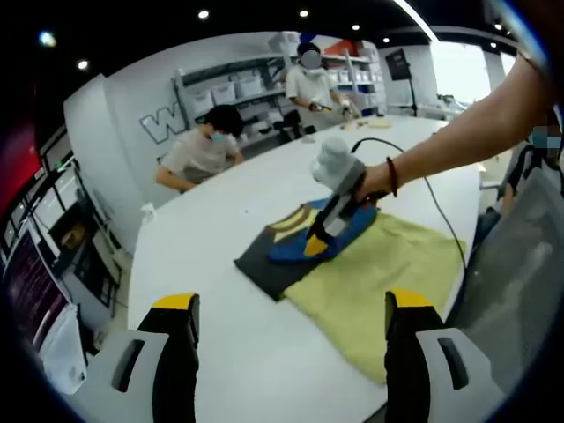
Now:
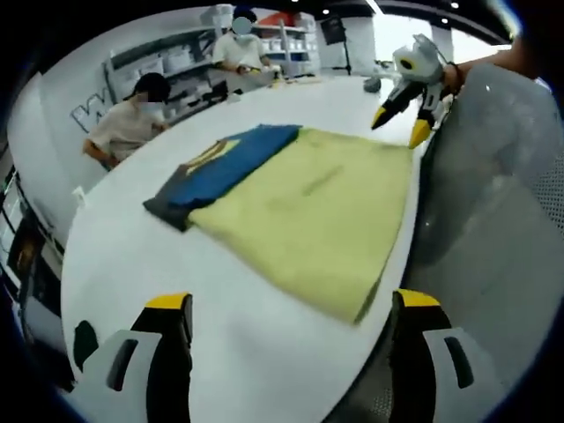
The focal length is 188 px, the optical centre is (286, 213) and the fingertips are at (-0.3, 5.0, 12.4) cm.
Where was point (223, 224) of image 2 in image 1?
[312, 305]
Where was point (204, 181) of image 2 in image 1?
[291, 253]
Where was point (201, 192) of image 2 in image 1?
[289, 265]
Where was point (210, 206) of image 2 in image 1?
[299, 283]
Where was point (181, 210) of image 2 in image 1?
[273, 279]
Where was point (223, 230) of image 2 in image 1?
[313, 311]
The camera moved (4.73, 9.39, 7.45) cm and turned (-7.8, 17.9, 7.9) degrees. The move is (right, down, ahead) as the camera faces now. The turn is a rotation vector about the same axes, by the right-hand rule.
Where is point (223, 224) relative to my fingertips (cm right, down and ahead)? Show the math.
Match in image 1: (312, 305)
Lens distortion: too large to triangulate
Depth by eye ~ 21.8 cm
Right of the camera ~ -7.6 cm
Down from the camera ~ 1.4 cm
From the fingertips = (right, down, depth) - fingertips = (-7.6, 1.4, 21.8) - (-0.3, 5.0, 12.4) = (-7.3, -3.6, 9.4) cm
Would closing now pinch that exact spot? no
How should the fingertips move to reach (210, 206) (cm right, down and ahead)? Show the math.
Match in image 1: (299, 283)
Lens distortion: too large to triangulate
Depth by eye ~ 24.7 cm
Right of the camera ~ -10.6 cm
Down from the camera ~ -0.9 cm
From the fingertips = (right, down, depth) - fingertips = (-10.6, -0.9, 24.7) - (-0.3, 5.0, 12.4) = (-10.3, -5.9, 12.3) cm
Would closing now pinch that exact spot? no
